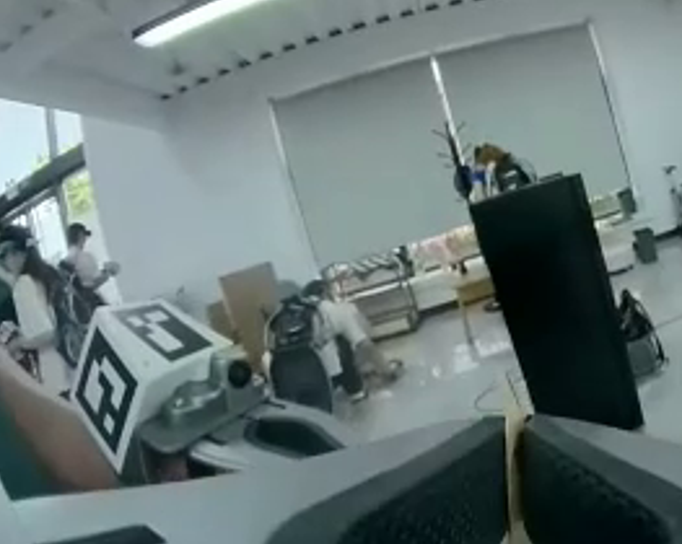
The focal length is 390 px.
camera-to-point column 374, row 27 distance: 3.62 meters.
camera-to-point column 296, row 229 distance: 4.25 meters.
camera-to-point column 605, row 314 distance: 1.13 meters.
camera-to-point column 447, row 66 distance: 3.62 meters.
